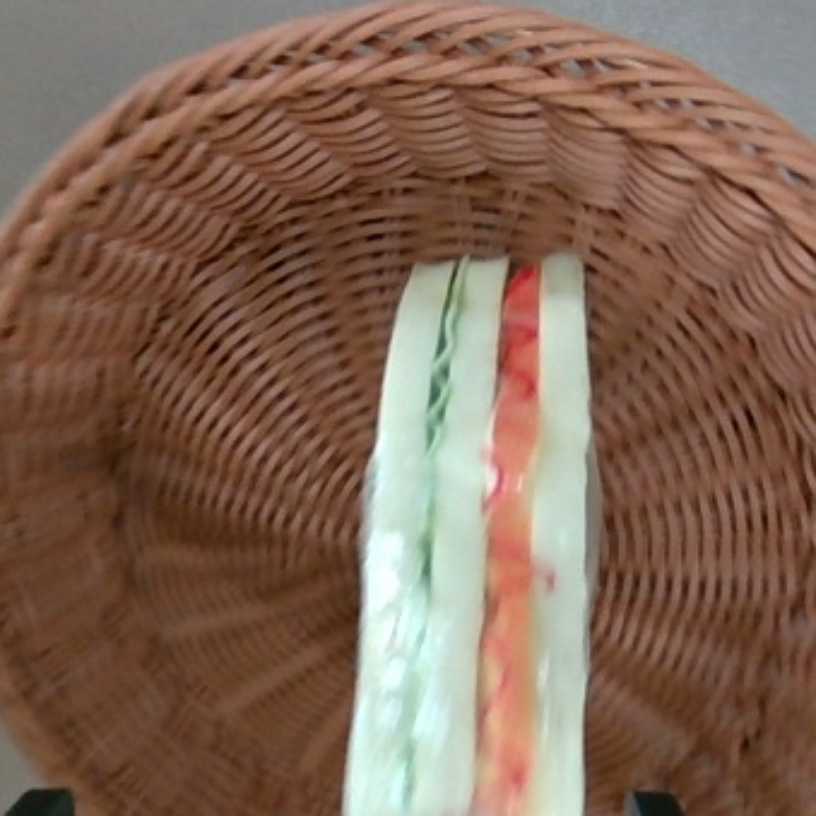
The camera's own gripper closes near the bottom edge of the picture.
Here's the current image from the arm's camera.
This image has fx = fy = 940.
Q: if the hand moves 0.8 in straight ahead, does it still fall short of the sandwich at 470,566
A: Yes.
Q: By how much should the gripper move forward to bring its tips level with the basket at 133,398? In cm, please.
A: 14.8 cm.
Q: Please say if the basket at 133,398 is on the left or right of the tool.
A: Left.
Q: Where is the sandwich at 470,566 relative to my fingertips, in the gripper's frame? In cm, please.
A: 2.2 cm to the right / 3.1 cm up / 4.8 cm forward.
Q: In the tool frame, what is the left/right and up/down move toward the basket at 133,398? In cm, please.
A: 8.1 cm to the left / 6.3 cm up.
